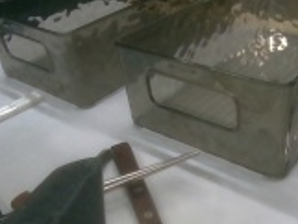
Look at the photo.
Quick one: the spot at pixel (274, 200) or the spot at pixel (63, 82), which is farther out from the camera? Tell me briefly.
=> The spot at pixel (63, 82), I'd say.
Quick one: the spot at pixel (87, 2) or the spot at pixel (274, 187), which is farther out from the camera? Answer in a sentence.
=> The more distant is the spot at pixel (87, 2).
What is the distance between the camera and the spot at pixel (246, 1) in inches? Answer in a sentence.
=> I'd estimate 18.0 inches.
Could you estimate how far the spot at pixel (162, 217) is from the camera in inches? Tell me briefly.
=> Looks like 10.4 inches.
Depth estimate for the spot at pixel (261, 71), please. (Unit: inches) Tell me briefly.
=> 16.5 inches, roughly.
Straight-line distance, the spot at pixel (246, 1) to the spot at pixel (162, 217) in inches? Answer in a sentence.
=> That's roughly 11.6 inches.
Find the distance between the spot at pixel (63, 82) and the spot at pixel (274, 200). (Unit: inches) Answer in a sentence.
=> My estimate is 9.1 inches.
